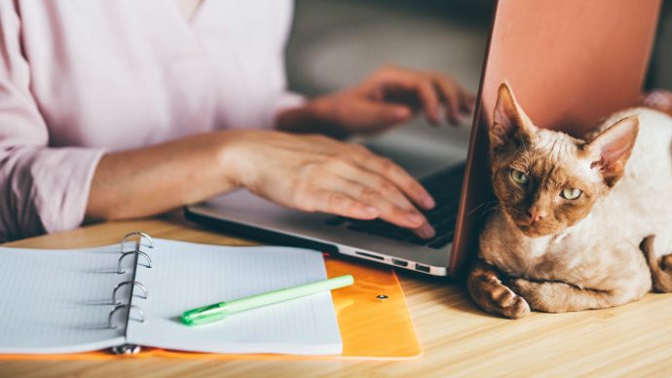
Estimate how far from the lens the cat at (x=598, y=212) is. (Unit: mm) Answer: approximately 903 mm
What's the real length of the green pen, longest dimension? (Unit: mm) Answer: approximately 131 mm
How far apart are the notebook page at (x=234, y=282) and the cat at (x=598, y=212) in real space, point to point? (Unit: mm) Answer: approximately 286 mm
